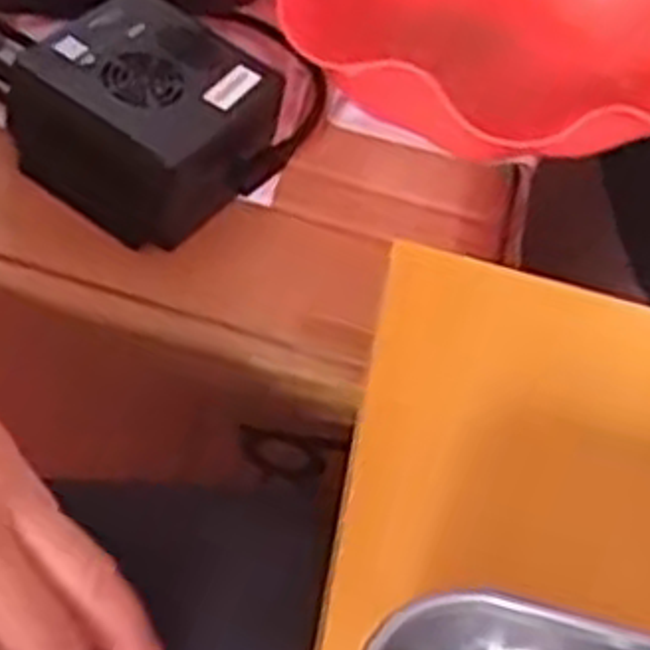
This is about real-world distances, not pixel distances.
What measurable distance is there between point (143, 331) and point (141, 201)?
0.155ft

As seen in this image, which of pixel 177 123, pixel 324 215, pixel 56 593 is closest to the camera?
pixel 56 593

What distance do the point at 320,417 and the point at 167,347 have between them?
6.2 centimetres

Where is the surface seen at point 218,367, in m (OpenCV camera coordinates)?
(-0.038, 0.015, 0.444)

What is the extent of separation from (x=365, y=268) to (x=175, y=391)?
8.7 cm

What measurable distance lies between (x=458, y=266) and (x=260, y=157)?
99mm

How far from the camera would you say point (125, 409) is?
0.480 meters

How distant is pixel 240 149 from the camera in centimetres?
45.6

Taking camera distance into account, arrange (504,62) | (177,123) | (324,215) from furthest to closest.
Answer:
(504,62) → (324,215) → (177,123)

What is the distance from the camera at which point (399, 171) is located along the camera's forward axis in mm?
513

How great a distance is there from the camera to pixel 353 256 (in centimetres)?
48.0

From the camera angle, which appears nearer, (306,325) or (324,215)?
(306,325)

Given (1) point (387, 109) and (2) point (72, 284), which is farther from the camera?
(1) point (387, 109)

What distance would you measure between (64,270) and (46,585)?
16.0 cm

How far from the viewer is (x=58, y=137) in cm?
45.4

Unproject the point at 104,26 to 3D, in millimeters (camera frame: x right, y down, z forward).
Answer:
(-84, -113, 459)

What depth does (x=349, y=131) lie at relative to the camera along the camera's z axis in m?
0.525

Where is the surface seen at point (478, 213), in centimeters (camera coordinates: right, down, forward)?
(6.4, -4.7, 51.3)

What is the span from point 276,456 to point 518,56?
21.9cm

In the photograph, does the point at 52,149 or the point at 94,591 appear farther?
the point at 52,149

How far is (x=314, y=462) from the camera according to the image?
474 millimetres

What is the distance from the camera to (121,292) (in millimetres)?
445

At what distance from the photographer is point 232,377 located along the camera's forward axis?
445 millimetres
